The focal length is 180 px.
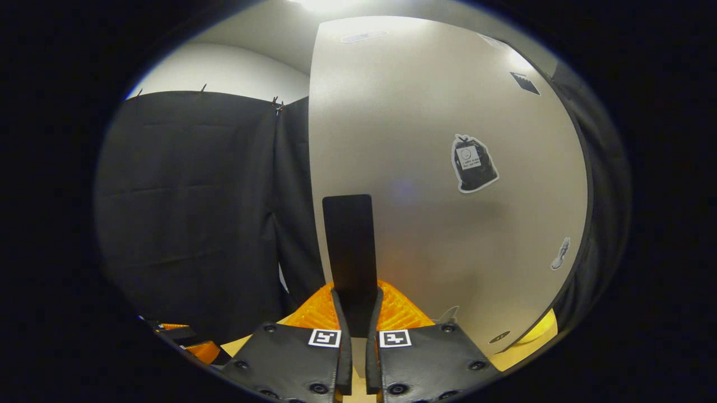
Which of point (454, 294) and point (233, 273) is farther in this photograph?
point (233, 273)

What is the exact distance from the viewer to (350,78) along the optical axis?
0.442ft

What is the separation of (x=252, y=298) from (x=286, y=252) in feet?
0.94

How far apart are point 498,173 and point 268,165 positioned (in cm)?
78.4

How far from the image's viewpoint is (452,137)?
127mm

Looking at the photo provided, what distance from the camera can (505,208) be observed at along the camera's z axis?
0.414 feet

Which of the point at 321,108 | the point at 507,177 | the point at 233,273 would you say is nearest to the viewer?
the point at 507,177

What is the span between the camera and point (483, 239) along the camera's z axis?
13.2cm

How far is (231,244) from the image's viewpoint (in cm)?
53.2

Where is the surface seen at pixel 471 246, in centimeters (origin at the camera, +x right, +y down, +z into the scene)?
(10.1, 4.2, 13.4)

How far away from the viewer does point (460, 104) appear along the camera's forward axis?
0.12 metres

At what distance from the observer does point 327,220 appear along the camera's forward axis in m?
0.11

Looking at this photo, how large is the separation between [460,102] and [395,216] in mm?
137

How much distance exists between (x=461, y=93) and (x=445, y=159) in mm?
86

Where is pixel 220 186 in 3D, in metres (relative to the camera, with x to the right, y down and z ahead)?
(-0.518, -0.081, 0.514)

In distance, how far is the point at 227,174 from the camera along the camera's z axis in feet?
1.75

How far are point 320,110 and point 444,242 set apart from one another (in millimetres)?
179

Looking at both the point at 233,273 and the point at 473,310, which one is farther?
the point at 233,273

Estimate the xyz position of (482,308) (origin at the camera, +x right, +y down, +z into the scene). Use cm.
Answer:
(14.4, 13.6, 13.8)

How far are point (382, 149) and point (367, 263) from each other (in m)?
0.10

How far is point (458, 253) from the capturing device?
136 millimetres

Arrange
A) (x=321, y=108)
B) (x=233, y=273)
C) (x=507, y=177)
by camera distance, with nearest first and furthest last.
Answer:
(x=507, y=177) < (x=321, y=108) < (x=233, y=273)
